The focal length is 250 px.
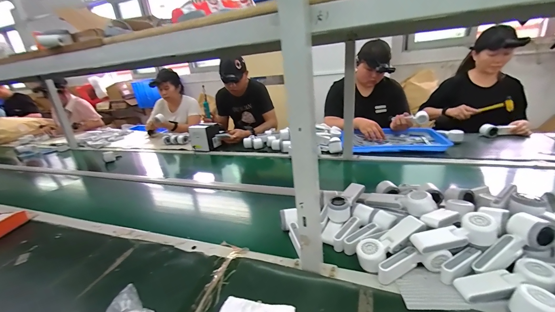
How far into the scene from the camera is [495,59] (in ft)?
4.278

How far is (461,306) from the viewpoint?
0.450m

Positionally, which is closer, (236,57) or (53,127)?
(236,57)

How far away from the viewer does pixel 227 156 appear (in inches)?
54.55

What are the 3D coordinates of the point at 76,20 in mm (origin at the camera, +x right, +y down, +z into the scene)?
(-496, -335, 608)

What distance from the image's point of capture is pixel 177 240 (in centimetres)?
71.3

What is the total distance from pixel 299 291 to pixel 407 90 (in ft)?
8.235

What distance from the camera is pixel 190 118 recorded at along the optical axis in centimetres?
200.7

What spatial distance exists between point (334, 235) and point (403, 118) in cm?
93.3

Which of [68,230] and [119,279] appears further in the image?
[68,230]

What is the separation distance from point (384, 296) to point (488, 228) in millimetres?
251

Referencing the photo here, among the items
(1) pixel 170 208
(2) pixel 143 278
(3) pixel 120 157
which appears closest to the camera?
(2) pixel 143 278

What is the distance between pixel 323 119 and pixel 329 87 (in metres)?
0.225

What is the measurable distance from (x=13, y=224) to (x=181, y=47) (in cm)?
90.0

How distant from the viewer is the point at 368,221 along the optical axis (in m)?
0.647

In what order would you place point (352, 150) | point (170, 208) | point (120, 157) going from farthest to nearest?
point (170, 208) → point (120, 157) → point (352, 150)

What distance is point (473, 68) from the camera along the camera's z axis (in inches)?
56.90

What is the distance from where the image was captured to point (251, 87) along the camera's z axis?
63.97 inches

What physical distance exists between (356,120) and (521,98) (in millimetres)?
952

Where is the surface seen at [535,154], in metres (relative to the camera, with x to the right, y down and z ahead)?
(1.117, -0.004, 1.066)

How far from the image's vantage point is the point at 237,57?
3.741ft

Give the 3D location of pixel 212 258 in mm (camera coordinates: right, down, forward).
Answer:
(-164, 258, 620)

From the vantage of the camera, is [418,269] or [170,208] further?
[170,208]
